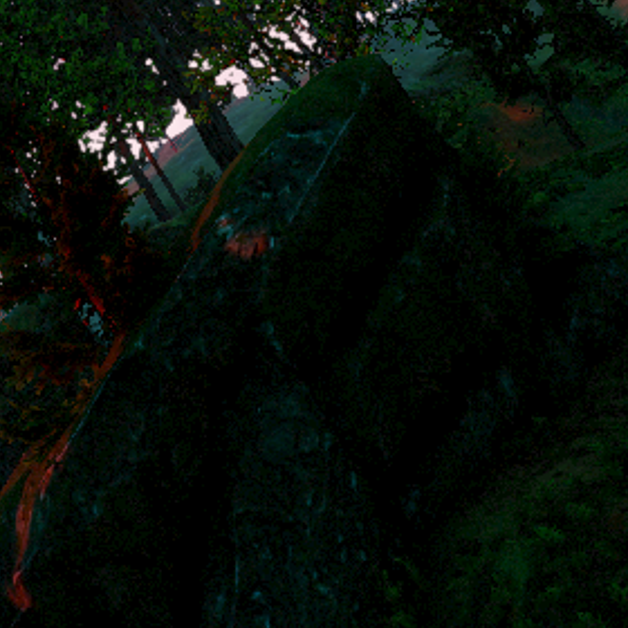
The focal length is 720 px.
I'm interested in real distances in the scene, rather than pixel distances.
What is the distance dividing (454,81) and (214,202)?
51522 millimetres

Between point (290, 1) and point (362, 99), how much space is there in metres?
8.66

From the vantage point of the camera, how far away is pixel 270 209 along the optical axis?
7125 mm

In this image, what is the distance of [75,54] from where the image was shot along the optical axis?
21949 mm

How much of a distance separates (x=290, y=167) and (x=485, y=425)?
10.4ft

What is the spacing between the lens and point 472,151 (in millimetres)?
9669

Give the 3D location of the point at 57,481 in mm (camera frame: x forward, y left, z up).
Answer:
(7086, 2487, -1514)

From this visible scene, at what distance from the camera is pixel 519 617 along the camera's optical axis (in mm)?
5875

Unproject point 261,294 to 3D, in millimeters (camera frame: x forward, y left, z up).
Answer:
(6924, 530, 247)

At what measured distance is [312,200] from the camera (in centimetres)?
707

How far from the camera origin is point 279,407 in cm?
684

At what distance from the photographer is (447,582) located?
6.52 metres

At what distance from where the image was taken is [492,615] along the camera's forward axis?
6012mm

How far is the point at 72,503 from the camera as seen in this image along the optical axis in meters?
6.88

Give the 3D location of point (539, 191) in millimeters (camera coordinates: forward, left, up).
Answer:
(14897, -4521, 2639)
